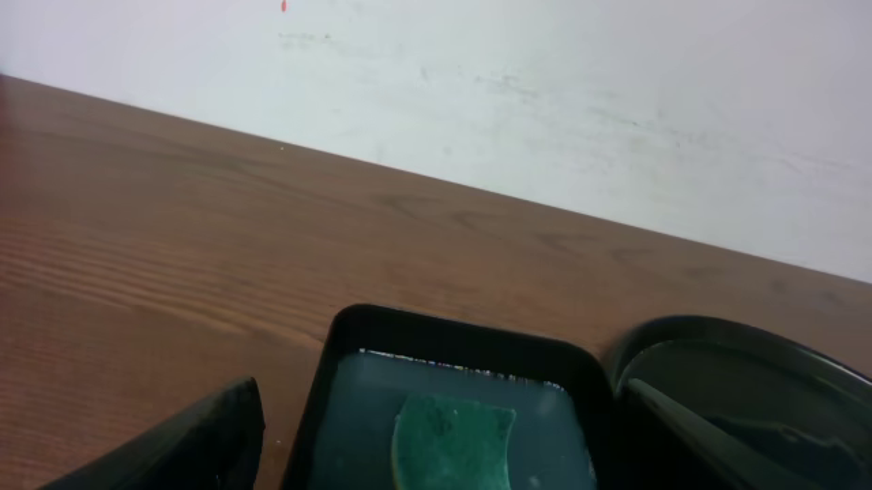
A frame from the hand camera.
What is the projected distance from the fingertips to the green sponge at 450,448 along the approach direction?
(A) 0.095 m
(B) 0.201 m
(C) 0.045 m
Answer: A
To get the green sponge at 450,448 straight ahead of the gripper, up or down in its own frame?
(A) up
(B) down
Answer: B
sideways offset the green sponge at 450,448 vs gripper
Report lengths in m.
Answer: 0.006 m to the right
